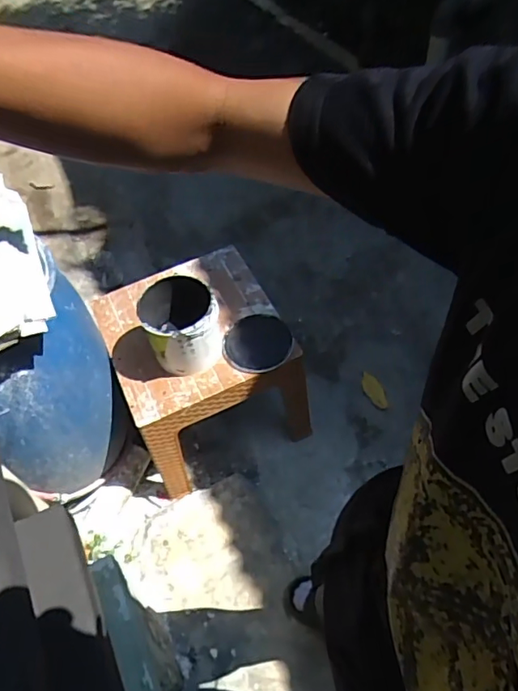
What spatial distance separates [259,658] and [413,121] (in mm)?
1420

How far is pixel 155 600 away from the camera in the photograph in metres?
1.423

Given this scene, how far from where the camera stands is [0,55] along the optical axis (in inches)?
10.10

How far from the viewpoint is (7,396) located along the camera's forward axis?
107.9 cm

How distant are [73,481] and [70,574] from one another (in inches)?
29.53

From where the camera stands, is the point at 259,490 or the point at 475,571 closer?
the point at 475,571

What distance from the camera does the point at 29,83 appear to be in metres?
0.265

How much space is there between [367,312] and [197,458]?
34.14 inches

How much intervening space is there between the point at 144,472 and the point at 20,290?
818 millimetres

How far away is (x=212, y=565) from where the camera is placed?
4.901 feet

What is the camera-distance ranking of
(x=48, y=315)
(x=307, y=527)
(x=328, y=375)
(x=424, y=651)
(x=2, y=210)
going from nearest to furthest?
1. (x=424, y=651)
2. (x=48, y=315)
3. (x=2, y=210)
4. (x=307, y=527)
5. (x=328, y=375)

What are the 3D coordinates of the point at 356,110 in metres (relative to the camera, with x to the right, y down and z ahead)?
(0.055, -0.133, 0.297)

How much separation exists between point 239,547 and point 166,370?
1.884 feet

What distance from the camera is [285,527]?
60.84 inches

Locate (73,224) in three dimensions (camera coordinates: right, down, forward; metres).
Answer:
(-0.885, -0.577, 2.498)

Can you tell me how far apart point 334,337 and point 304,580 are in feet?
2.918

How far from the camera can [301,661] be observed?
1349mm

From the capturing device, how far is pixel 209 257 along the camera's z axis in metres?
1.603

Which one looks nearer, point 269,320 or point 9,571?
point 9,571

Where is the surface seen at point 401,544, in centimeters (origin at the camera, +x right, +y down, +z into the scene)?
(9.8, 13.8, 36.3)

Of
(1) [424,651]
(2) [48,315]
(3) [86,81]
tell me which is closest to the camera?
(3) [86,81]

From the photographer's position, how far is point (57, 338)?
1.127 m

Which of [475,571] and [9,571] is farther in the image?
[9,571]
